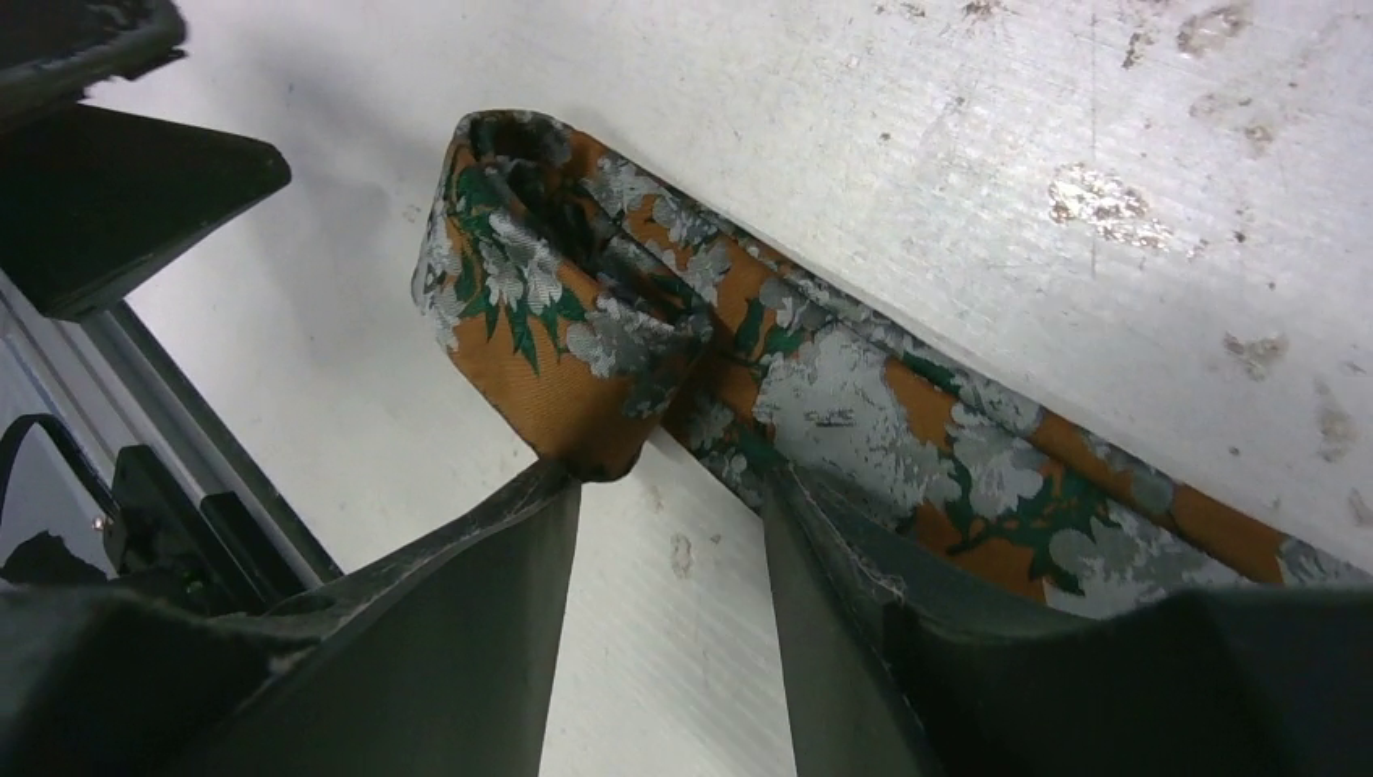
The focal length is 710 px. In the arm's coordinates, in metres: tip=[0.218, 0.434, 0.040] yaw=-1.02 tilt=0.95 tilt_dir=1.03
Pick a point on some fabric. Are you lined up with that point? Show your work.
Fabric: at (622, 314)
Where the gripper would land if it went straight down: (717, 458)
Offset right in the image: about -0.003 m
Offset up in the image: about 0.032 m
Image right, in the arm's axes = (cos(yaw), sin(yaw)) = (cos(-1.02), sin(-1.02)) = (0.523, -0.852)
Image up, in the arm's axes = (-sin(yaw), cos(yaw)) = (0.852, 0.523)
Move = offset right * image right + offset up * image up = -0.003 * (0.523, -0.852) + 0.032 * (0.852, 0.523) = (0.026, 0.019) m
New position = tip + move = (0.218, 0.434) + (0.026, 0.019) = (0.244, 0.453) m
Distance to move = sqrt(0.026^2 + 0.019^2) = 0.032 m
Lined up (within 0.02 m)? 0.032 >= 0.02, so no
